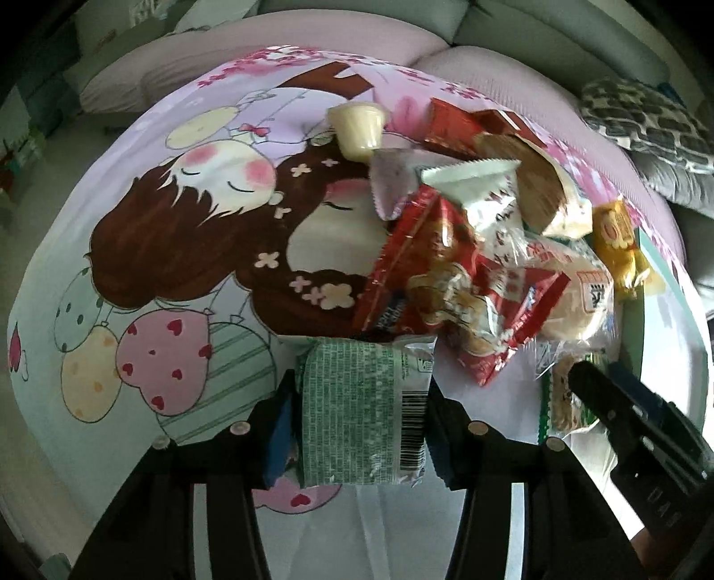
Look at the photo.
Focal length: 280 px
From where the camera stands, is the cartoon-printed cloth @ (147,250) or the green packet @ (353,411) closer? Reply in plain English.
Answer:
In the depth comparison of the cartoon-printed cloth @ (147,250) and the green packet @ (353,411), the closer one is the green packet.
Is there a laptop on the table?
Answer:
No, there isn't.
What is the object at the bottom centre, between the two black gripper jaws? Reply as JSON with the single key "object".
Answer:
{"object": "green packet with a barcode"}
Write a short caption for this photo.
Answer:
Gripper at a table of packaged snacks
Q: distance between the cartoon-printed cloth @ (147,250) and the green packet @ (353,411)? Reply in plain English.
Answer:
Going straight from the cartoon-printed cloth @ (147,250) to the green packet @ (353,411) covers 0.158 m.
